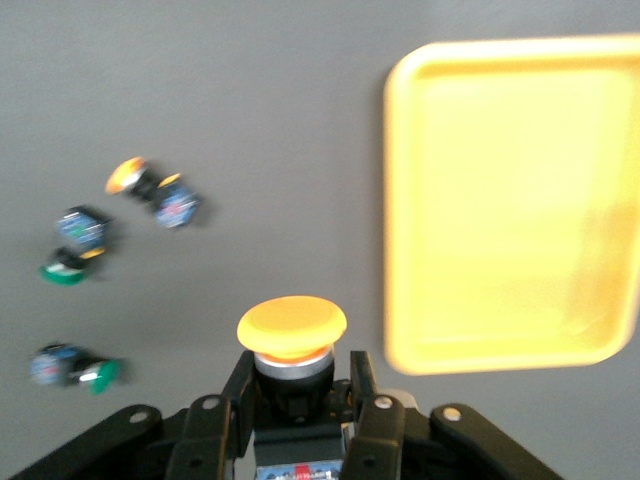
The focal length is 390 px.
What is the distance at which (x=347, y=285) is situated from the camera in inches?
16.92

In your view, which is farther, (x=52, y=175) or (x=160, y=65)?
(x=52, y=175)

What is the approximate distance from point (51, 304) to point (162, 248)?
5.88 inches

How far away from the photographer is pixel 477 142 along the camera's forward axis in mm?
382

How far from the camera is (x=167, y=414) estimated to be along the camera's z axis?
0.48 m

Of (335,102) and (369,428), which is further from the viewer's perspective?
(335,102)

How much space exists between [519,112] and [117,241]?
1.418 ft

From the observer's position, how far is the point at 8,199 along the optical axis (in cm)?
39.7

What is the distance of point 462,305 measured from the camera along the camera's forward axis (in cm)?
43.6

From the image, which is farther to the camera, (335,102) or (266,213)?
(266,213)

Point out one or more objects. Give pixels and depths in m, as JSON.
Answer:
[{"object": "yellow tray", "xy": [515, 205], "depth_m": 0.402}, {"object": "yellow-capped button", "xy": [291, 335], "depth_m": 0.128}]

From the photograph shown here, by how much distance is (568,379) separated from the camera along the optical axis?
1.552 ft

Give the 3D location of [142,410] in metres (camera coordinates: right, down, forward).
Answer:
(-0.053, 0.049, 0.112)

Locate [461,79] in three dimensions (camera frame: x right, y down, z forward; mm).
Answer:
(132, -154, 365)

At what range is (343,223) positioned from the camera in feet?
1.34

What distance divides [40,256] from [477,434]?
47.0 cm

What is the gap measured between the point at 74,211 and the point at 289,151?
22.2 centimetres

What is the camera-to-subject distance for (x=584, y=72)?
0.36 metres
